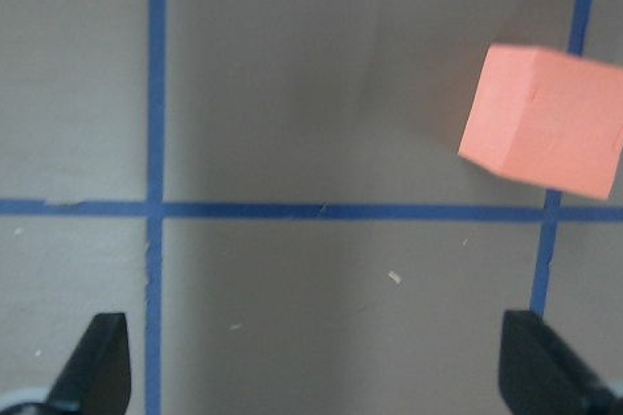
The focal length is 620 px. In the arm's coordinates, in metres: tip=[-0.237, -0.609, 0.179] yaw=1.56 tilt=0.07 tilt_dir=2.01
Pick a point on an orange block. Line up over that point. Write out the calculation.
Orange block: pixel (553, 113)
Spot straight below the gripper: (272, 178)
Gap right in the image ≈ 0.136 m
Gap up in the image ≈ 0.040 m
Image right, in the arm's axes = (cos(yaw), sin(yaw)) = (cos(1.56), sin(1.56)) = (0.011, 1.000)
Image up, in the arm's axes = (-sin(yaw), cos(yaw)) = (-1.000, 0.011)
Move = gap right · image right + gap up · image up = 0.136 · (0.011, 1.000) + 0.040 · (-1.000, 0.011) = (-0.039, 0.136) m
Goal = tip + move = (-0.237, -0.609) + (-0.039, 0.136) = (-0.276, -0.473) m
Length of the move = √((-0.039)² + 0.136²) = 0.141 m
Lined up to begin with (within 0.02 m)? 0.141 ≥ 0.02, so no
